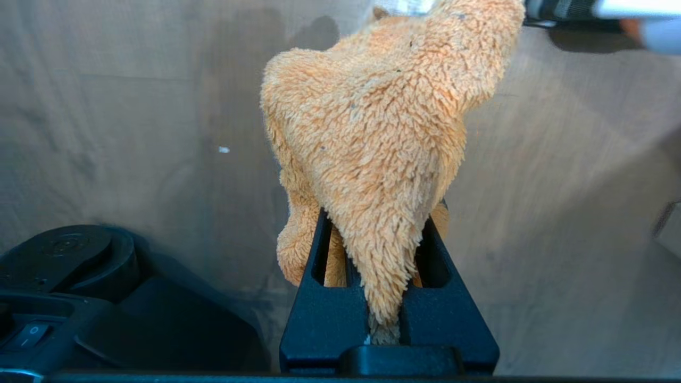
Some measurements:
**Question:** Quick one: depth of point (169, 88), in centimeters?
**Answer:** 37

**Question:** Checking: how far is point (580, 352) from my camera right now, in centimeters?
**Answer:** 55

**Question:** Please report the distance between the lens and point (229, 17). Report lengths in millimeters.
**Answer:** 336

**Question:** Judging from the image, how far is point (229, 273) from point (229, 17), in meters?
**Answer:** 0.33

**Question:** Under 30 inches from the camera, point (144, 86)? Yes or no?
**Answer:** yes

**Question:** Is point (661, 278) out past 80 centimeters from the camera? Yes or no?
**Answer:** no

